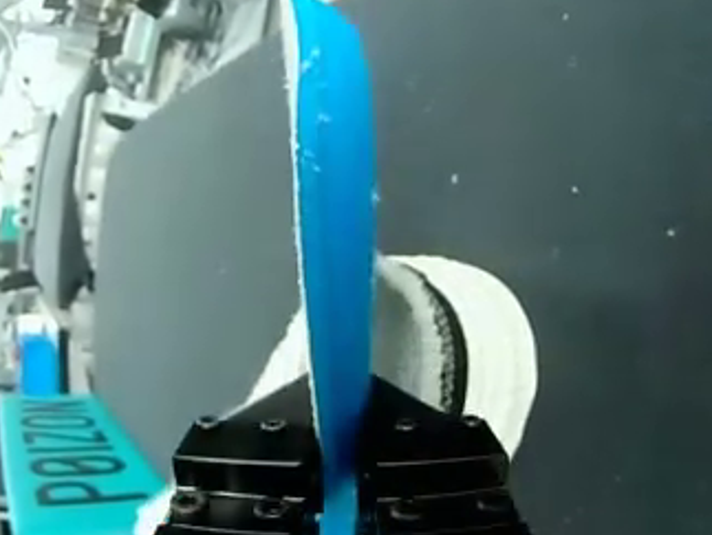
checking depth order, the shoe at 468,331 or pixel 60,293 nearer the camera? the shoe at 468,331
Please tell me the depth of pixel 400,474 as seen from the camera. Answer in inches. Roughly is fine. 3 in
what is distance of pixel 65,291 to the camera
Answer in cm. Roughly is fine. 109 cm
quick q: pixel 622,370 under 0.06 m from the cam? nope
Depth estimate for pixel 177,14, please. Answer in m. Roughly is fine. 1.83 m
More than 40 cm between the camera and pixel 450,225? nope
